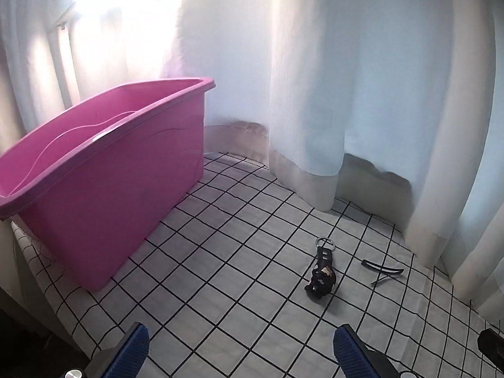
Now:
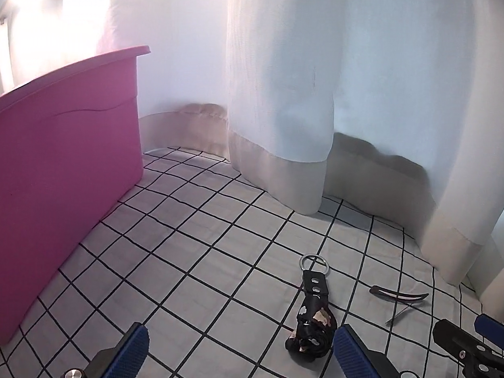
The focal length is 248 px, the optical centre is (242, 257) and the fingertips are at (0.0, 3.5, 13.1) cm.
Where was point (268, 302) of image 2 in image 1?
[295, 264]
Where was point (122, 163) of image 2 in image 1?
[192, 166]
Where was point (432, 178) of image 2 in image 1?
[413, 189]
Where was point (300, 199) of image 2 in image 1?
[319, 200]
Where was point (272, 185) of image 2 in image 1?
[300, 189]
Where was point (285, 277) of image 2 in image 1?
[305, 250]
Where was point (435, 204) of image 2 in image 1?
[414, 208]
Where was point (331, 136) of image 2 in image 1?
[342, 156]
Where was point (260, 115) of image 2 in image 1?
[294, 140]
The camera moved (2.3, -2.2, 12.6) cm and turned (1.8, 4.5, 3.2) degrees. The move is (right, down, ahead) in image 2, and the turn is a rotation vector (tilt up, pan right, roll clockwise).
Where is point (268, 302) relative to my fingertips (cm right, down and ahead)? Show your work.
Match in image 1: (295, 264)
Lens distortion: small
Without the rotation = (295, 264) rotated by (-1.8, -4.5, -3.2) degrees = (276, 269)
Parallax in y = 269 - 302 = -33 px
Pixels from centre = 269 - 257 = 12 px
Depth = (focal length · move down - pixels from centre · move ahead) / parallax = (248 · (-2.2) - 12 · 12.6) / (-33) = (-545.6 - 151.2) / (-33) = -696.8 / (-33) = 21.1 cm
Right of the camera = (x - centre x) · depth / focal length = (268 - 242) · 21.1 / 248 = 2.2 cm
Down from the camera = (y - centre y) · depth / focal length = (302 - 257) · 21.1 / 248 = 3.8 cm
Offset = (right, down, depth) - fingertips = (2.2, 3.8, 21.1) - (0.0, 3.5, 13.1) = (2.2, 0.3, 8.0) cm
Is that point where the fingertips would close? no
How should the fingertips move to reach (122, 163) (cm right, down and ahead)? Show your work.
Match in image 1: (192, 166)
Lens distortion: too large to triangulate
Depth by eye ≈ 26.4 cm
Right of the camera ≈ -14.7 cm
Down from the camera ≈ -11.6 cm
Offset = (right, down, depth) - fingertips = (-14.7, -11.6, 26.4) - (0.0, 3.5, 13.1) = (-14.7, -15.1, 13.3) cm
Is that point where the fingertips would close? no
